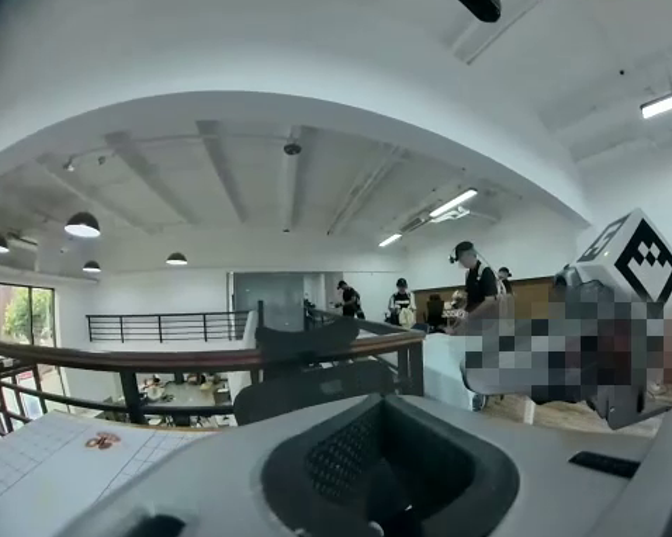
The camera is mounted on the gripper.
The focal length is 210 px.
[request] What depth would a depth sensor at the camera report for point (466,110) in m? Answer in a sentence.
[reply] Point (466,110) sits about 1.29 meters away.
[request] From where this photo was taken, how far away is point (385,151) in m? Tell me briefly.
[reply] Close to 3.11 meters.
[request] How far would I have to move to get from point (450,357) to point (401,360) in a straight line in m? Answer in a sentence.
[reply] The distance is about 0.57 meters.
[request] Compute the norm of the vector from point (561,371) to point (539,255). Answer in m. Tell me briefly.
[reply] roughly 4.76 meters
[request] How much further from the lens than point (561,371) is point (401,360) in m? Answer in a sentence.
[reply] I'd say 0.87 meters.
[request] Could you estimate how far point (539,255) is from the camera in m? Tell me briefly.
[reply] 3.01 meters.
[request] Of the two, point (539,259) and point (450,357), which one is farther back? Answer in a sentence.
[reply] The farther one is point (539,259).
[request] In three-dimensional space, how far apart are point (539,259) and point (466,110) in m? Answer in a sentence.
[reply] The distance is about 3.54 meters.
